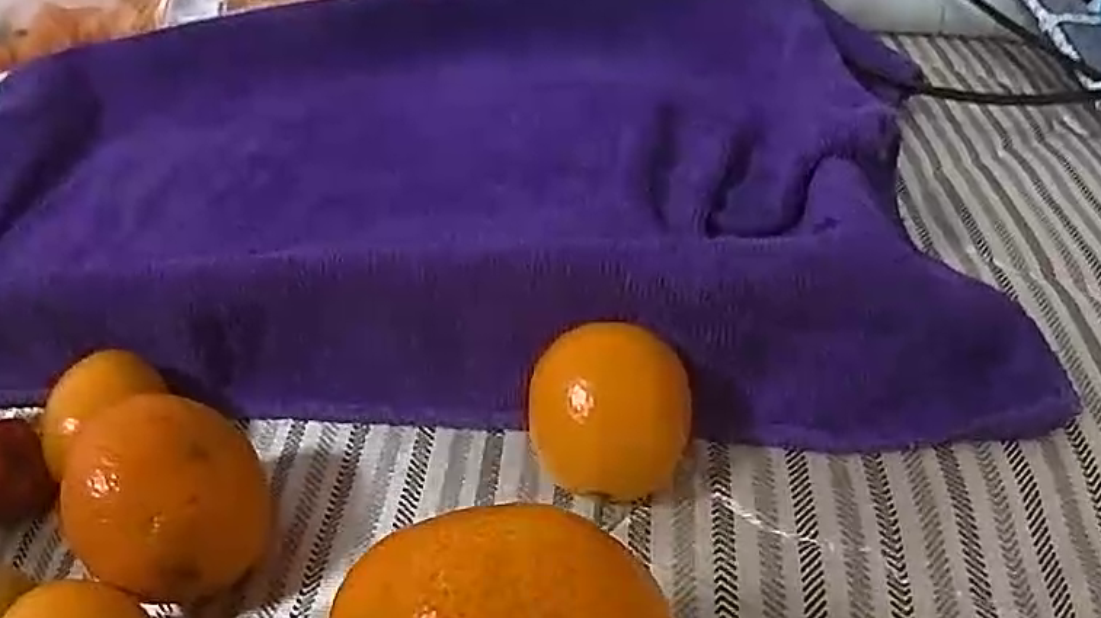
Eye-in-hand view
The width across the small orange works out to 3.1 centimeters.
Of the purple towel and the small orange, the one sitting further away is the purple towel.
